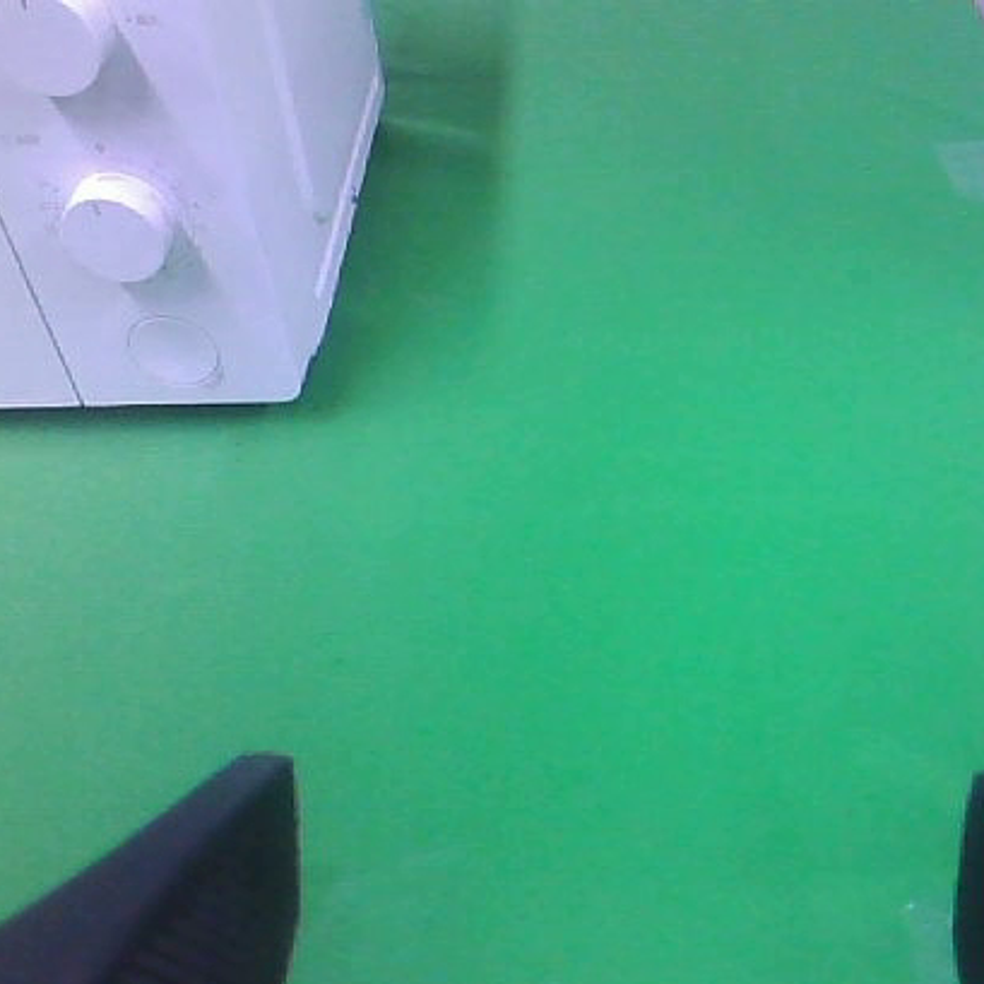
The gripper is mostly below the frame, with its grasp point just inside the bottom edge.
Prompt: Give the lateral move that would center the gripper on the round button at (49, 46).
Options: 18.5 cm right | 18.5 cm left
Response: 18.5 cm left

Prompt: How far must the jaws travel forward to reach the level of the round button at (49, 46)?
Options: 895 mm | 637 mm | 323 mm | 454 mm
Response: 323 mm

